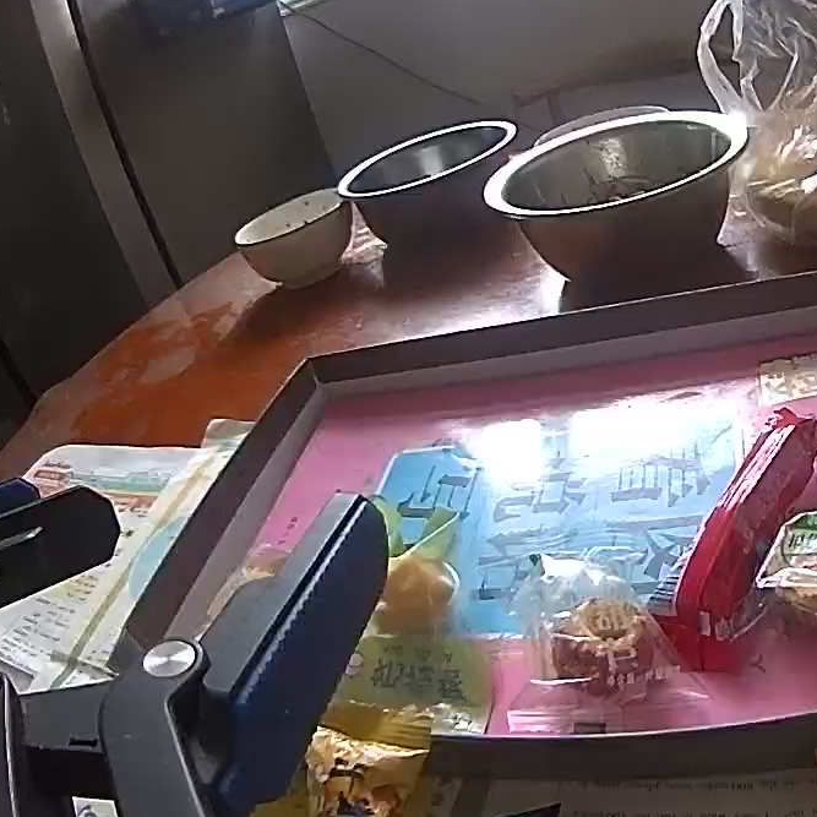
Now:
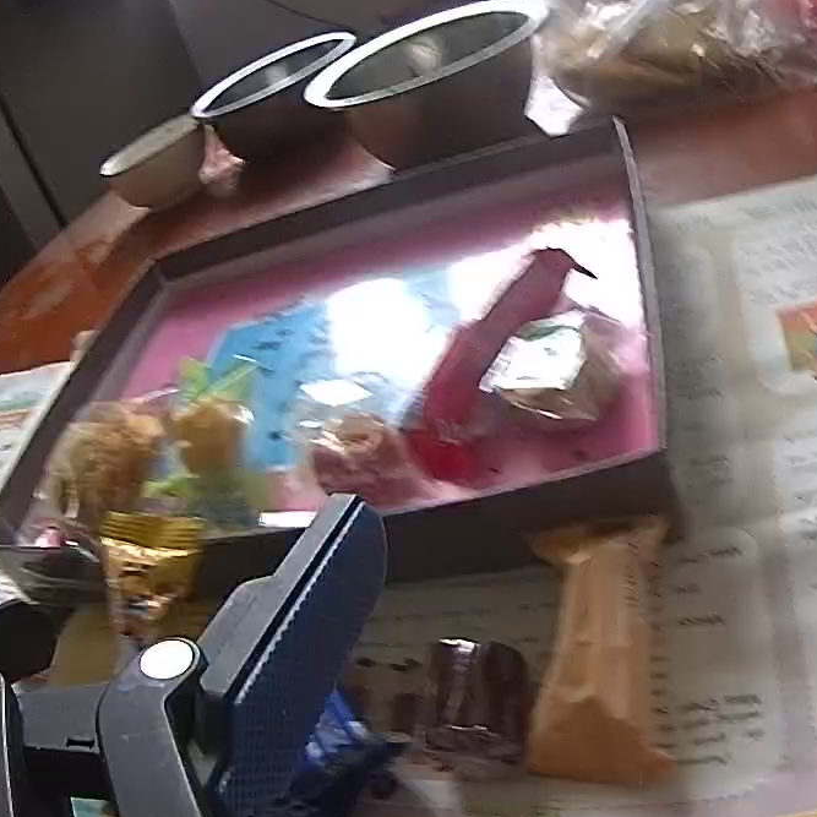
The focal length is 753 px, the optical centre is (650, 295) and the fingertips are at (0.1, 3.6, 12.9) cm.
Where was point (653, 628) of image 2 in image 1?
out of view
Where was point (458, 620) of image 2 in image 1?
out of view
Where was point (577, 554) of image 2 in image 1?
out of view
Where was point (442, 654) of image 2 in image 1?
out of view
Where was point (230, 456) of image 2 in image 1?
[436, 621]
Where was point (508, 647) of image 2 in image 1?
out of view
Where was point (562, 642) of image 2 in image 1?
out of view
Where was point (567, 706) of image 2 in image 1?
out of view
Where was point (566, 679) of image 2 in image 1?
out of view
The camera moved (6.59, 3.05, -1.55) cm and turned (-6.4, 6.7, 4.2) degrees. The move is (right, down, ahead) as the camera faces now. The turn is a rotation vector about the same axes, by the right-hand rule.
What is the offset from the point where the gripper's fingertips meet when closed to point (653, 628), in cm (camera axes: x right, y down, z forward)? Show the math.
Match in image 1: out of view, so can't triangulate
Estimated depth ≈ 19.4 cm
Right of the camera ≈ 0.1 cm
Down from the camera ≈ 9.2 cm
From the fingertips = (right, down, depth) − fingertips = (0.1, 9.2, 19.4) − (0.1, 3.6, 12.9) = (0.0, 5.6, 6.5) cm
Between the fingers? no
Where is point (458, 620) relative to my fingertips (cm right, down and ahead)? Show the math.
Match in image 1: out of view, so can't triangulate
Estimated depth ≈ 20.7 cm
Right of the camera ≈ -5.8 cm
Down from the camera ≈ 9.8 cm
From the fingertips = (right, down, depth) − fingertips = (-5.8, 9.8, 20.7) − (0.1, 3.6, 12.9) = (-5.9, 6.2, 7.8) cm
Between the fingers? no
